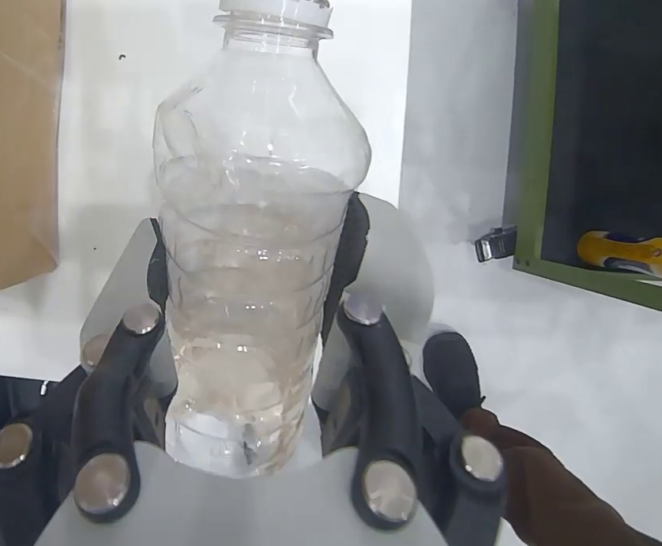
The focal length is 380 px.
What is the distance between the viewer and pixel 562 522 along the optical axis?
547 millimetres

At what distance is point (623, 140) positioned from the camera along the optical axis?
782 millimetres

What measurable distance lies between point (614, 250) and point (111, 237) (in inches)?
32.25

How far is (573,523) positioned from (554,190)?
0.542 meters

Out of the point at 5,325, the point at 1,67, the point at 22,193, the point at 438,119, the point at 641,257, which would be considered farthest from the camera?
the point at 438,119

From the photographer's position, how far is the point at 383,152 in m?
0.226

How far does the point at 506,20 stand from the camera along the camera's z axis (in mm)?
807

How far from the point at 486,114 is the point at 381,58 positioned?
0.726 meters

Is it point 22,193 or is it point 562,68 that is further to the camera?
point 562,68

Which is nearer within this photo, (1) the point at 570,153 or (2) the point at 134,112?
(2) the point at 134,112

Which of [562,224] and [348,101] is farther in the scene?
[562,224]

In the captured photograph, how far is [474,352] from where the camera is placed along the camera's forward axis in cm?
94.4

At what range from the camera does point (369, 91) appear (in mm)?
218

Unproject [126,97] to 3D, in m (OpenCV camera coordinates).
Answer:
(-0.121, -0.103, 0.198)

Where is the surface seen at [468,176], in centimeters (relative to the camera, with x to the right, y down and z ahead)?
(29.0, -20.6, 86.3)

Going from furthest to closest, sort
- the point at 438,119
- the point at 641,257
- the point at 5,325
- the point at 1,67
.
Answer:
the point at 438,119 > the point at 641,257 > the point at 5,325 > the point at 1,67

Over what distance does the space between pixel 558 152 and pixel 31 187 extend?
0.859 m

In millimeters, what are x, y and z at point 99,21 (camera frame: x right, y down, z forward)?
(-134, -147, 186)

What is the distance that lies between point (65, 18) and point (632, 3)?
3.242ft

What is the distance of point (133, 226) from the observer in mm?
213

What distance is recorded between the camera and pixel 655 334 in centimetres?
100.9

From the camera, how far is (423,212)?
0.863 m

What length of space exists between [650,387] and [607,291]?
0.629 meters
